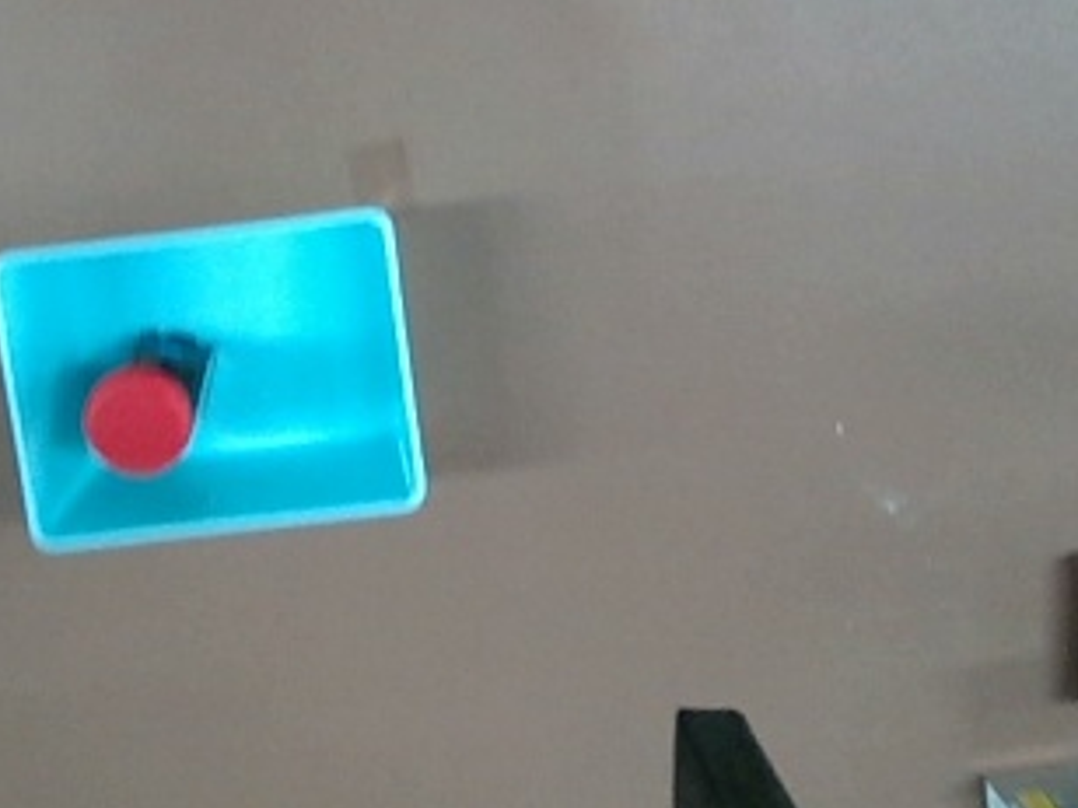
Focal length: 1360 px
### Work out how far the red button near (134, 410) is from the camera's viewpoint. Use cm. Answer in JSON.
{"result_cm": 48.1}

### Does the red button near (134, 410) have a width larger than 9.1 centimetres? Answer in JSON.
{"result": false}

